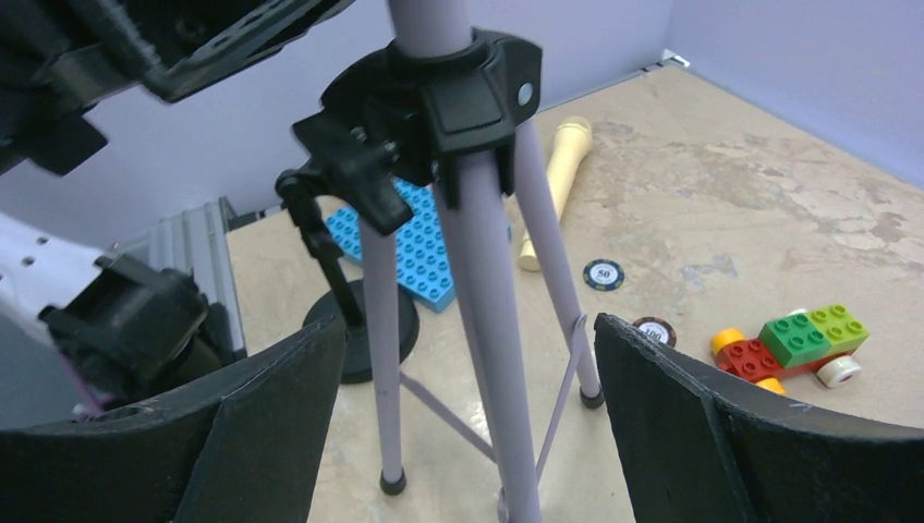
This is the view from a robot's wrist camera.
If the two objects were slid sideways until they lined up along the camera's line of sight, which would be blocked from view, the blue studded baseplate located at 420,251 or the black leg hub located at 458,98?
the blue studded baseplate

If a grayscale depth render shows close things white and distant things black, which would be blacker, the blue studded baseplate located at 420,251 or the black leg hub located at 458,98?
the blue studded baseplate

